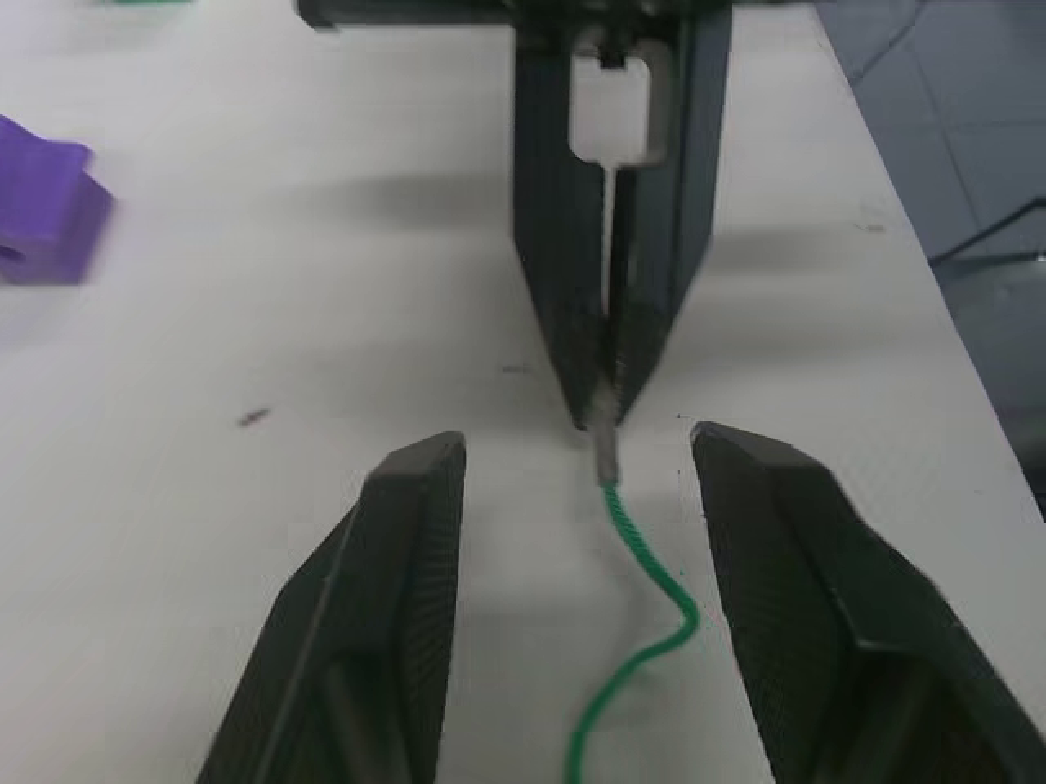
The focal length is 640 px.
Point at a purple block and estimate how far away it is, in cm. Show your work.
Position in the image: (56, 208)
Endpoints: (56, 142), (56, 283)
Size in pixels = 283 − 142 = 141 px
True size ≈ 3.5 cm
Distance from the camera = focal length × true size ÷ size in pixels = 640 × 3.5 ÷ 141 = 15.9 cm
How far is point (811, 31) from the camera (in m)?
0.20
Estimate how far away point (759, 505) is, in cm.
7.5
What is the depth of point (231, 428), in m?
0.15
